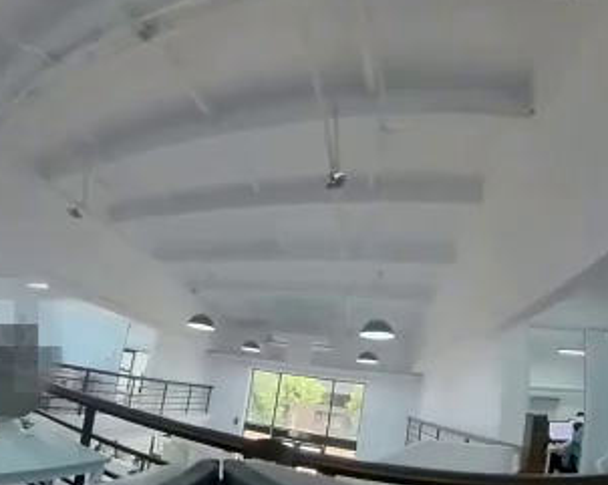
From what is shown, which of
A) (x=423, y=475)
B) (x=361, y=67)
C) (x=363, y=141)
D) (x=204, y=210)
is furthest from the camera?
(x=204, y=210)

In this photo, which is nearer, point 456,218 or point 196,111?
point 196,111

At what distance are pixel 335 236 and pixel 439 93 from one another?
9.199ft

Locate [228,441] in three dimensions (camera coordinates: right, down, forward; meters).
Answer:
(-0.306, 0.887, 1.142)

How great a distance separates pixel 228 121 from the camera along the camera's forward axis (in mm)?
2807

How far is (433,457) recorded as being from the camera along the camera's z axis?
6.826 ft

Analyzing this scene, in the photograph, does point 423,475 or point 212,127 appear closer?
point 423,475

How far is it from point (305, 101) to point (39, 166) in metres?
3.52

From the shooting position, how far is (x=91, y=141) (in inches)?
117.27

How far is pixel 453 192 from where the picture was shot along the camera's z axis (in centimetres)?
370.5

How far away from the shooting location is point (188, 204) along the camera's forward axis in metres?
4.24

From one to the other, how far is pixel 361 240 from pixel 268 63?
10.707 feet

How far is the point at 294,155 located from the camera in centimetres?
347.2

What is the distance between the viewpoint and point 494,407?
3.08 m

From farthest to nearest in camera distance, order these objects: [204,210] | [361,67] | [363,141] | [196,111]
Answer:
[204,210] → [363,141] → [196,111] → [361,67]

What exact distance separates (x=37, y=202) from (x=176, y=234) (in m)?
2.39

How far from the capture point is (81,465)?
88.4 centimetres

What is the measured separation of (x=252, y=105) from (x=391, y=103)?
1.22 meters

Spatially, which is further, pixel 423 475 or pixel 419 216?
pixel 419 216

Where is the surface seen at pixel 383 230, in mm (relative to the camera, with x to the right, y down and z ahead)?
(1194, -193, 4710)

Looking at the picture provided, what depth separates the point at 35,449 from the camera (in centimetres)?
81.8

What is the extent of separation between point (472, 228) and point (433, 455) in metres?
2.93

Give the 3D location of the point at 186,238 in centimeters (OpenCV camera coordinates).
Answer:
(-211.2, -11.8, 526.8)
